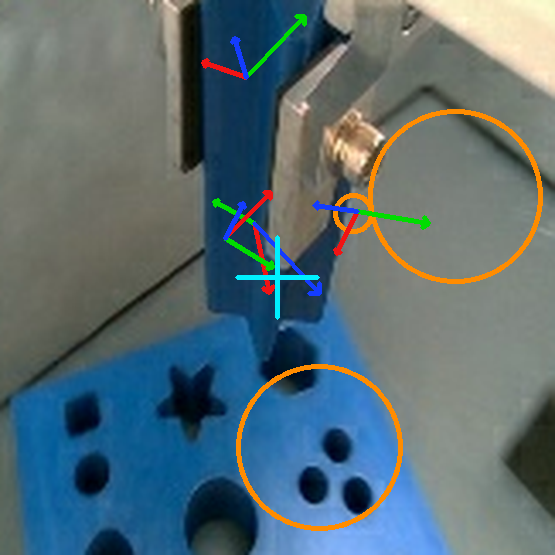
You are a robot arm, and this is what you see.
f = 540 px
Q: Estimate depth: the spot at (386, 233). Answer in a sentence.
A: Looking through the camera, the spot at (386, 233) is about 50.5 centimetres away.
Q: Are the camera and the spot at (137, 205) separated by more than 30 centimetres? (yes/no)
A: Yes.
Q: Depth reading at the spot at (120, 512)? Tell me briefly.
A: The depth of the spot at (120, 512) is 30.3 centimetres.
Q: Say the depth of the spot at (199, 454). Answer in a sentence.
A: The camera sees the spot at (199, 454) at a depth of 32.6 centimetres.
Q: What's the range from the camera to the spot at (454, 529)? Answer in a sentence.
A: The camera sees the spot at (454, 529) at a depth of 37.1 centimetres.
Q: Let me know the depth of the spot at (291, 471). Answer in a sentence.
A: The spot at (291, 471) lies at roughly 32.7 centimetres from the camera.
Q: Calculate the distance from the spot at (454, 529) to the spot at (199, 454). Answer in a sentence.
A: The direct distance between the spot at (454, 529) and the spot at (199, 454) works out to 17.8 centimetres.
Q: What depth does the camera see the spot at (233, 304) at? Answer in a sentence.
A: The spot at (233, 304) appears at a camera distance of 18.4 centimetres.
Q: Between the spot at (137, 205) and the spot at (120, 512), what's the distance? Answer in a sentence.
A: Measured in 3D, the distance from the spot at (137, 205) to the spot at (120, 512) is 19.9 centimetres.
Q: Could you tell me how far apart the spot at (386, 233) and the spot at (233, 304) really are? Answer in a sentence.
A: As the crow flies, the spot at (386, 233) to the spot at (233, 304) is 34.2 centimetres.
